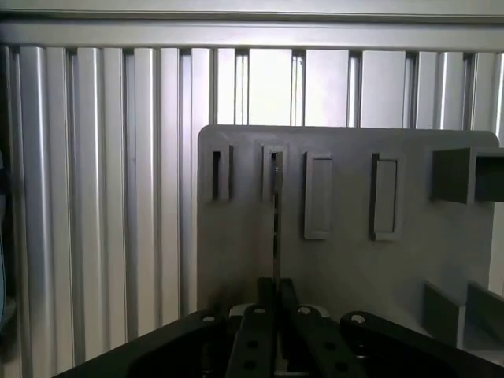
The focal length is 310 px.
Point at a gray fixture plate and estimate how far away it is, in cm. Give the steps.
Position in the image: (343, 271)
Edge pixels: (198, 223), (490, 232)
Size in the image = √((490 - 198)² + (232 - 223)²) = 292 px
Physical size ≈ 20.6 cm
Depth = focal length × physical size / size in the image = 310 × 20.6 / 292 = 21.9 cm
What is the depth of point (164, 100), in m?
0.22
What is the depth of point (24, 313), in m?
0.23
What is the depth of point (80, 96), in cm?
21.8
